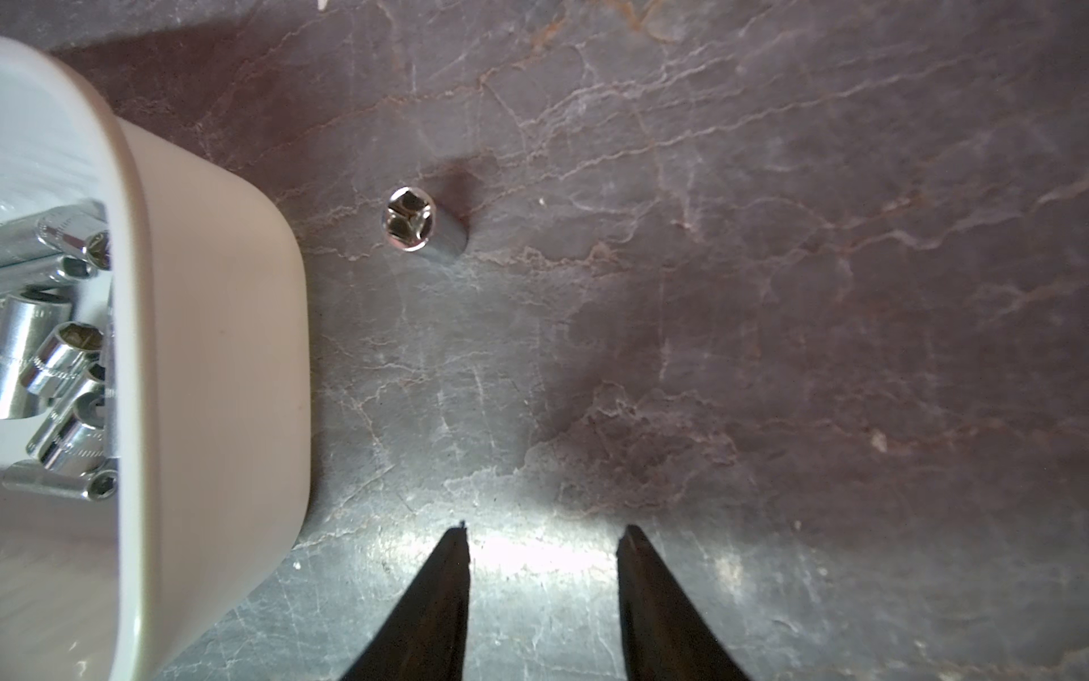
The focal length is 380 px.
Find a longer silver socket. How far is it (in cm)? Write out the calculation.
Pixel: (421, 228)
Endpoints: (388, 201), (455, 259)
Apparent size = sqrt((455 - 388)^2 + (259 - 201)^2) = 89 px
Real size ≈ 2.6 cm
Depth = focal length * real size / apparent size = 380 * 2.6 / 89 = 11.1 cm
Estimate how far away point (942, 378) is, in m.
0.109
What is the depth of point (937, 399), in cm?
10.9
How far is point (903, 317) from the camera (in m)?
0.110
